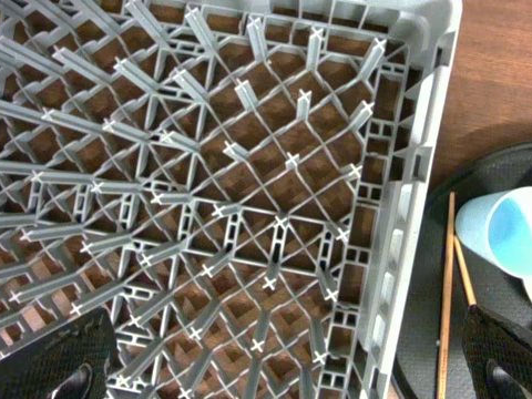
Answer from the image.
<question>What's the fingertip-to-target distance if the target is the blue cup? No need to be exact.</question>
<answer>From the end effector fingertips to the blue cup it is 34 cm.</answer>
